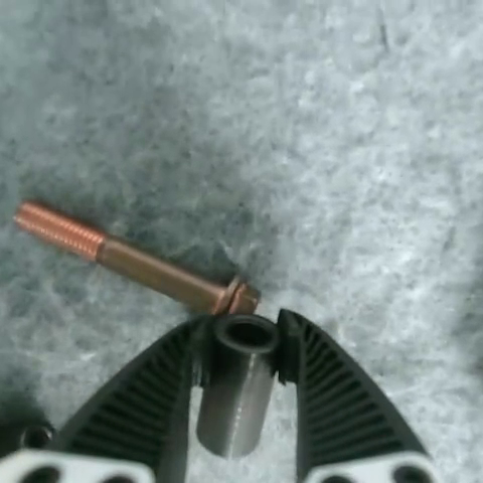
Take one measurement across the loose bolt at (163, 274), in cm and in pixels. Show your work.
Real size ≈ 7.4 cm
Edge pixels: (14, 220), (255, 307)
Apparent size = √((255 - 14)² + (307 - 220)²) = 256 px
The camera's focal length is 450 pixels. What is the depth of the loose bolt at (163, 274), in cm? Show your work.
Distance from the camera = focal length · real size / apparent size = 450 · 7.4 / 256 = 13.0 cm
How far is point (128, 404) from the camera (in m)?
0.089
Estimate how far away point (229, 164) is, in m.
0.129
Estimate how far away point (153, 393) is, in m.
0.093
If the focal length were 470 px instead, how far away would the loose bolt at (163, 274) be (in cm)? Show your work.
Distance from the camera = focal length · real size / apparent size = 470 · 7.4 / 256 = 13.6 cm
